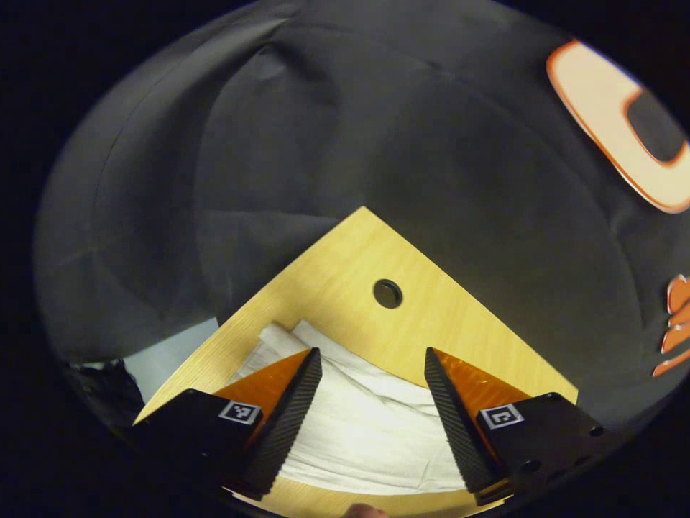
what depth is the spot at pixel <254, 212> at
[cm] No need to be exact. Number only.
40
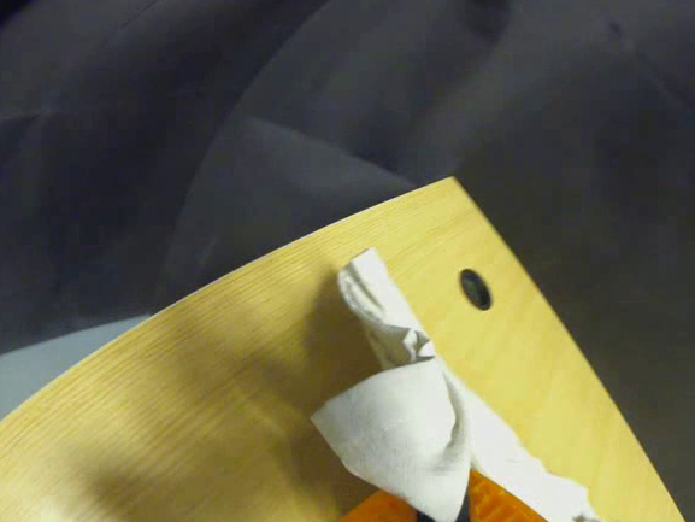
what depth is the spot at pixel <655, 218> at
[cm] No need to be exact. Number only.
34
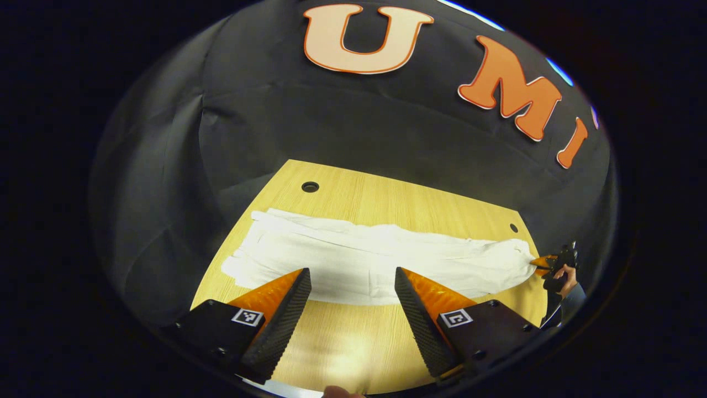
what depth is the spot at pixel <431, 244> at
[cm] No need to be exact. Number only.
42
